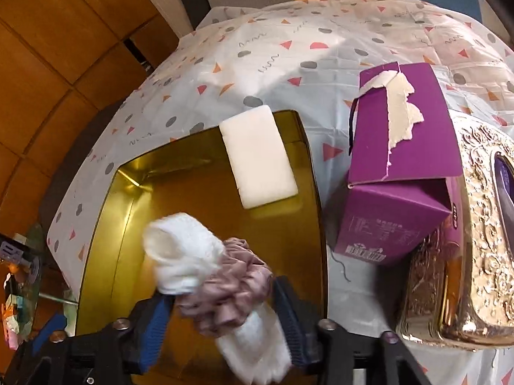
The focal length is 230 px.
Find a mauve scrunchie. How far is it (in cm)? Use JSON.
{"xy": [232, 294], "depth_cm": 9.8}
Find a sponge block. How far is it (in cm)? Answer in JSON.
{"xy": [258, 158], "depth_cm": 21.4}
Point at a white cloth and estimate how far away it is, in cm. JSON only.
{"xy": [185, 253], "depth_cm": 10.0}
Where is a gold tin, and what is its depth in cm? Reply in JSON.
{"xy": [111, 228], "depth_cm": 30.5}
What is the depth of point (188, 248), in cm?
10.2
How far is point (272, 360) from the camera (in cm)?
10.2
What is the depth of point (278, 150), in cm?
20.5
